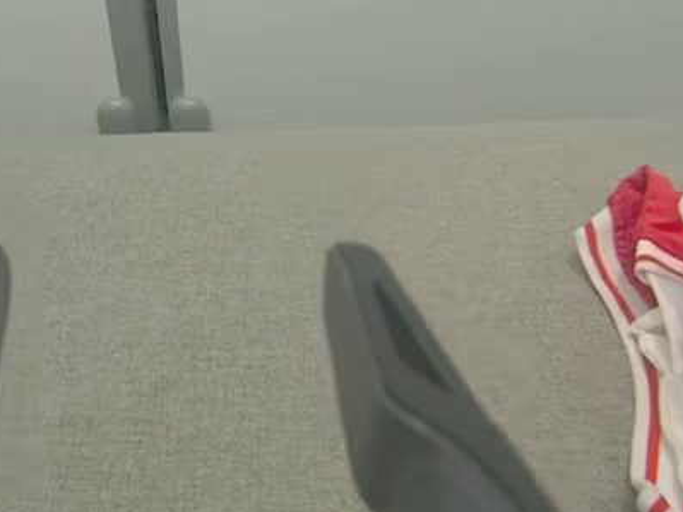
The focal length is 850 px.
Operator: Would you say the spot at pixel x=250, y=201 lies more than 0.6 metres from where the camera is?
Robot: nope
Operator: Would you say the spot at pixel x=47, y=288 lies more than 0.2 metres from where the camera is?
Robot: yep
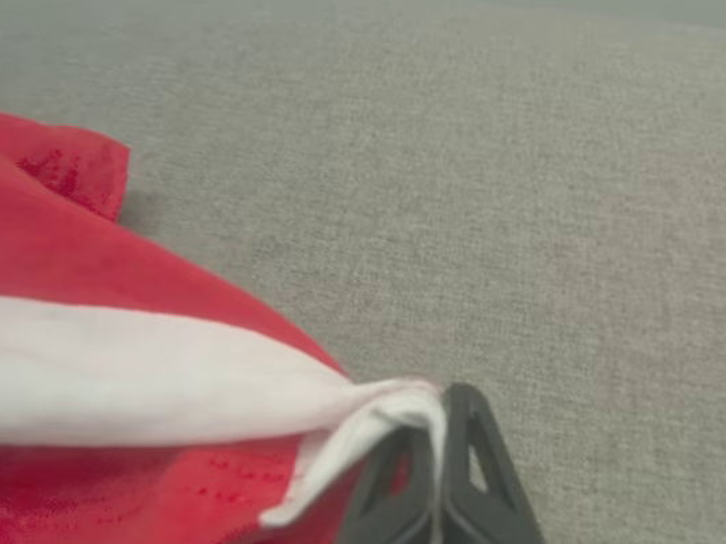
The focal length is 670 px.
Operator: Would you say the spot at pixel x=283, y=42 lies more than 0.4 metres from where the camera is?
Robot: nope
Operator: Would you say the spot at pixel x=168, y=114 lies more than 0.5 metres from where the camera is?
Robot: nope
